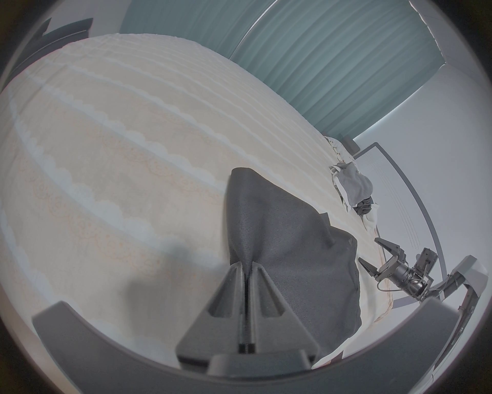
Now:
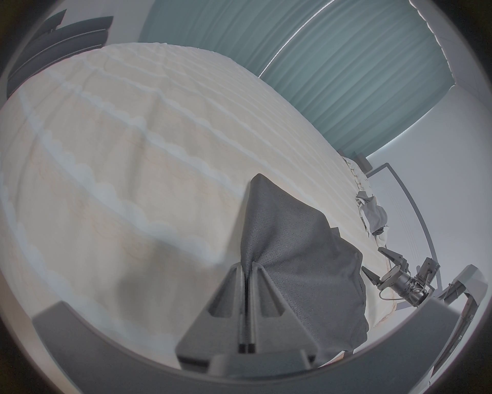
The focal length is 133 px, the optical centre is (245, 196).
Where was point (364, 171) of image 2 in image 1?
[350, 151]
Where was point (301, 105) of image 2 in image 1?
[277, 84]
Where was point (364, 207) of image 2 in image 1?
[340, 174]
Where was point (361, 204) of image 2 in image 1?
[336, 171]
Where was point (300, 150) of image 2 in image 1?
[214, 86]
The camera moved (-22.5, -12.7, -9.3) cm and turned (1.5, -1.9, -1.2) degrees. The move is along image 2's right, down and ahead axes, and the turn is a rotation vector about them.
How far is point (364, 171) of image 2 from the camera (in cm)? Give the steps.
Match in image 1: (350, 151)
Lens distortion: too large to triangulate
Depth: about 130.4 cm
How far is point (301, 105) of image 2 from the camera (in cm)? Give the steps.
Match in image 1: (277, 84)
Lens distortion: too large to triangulate
Depth: about 120.4 cm
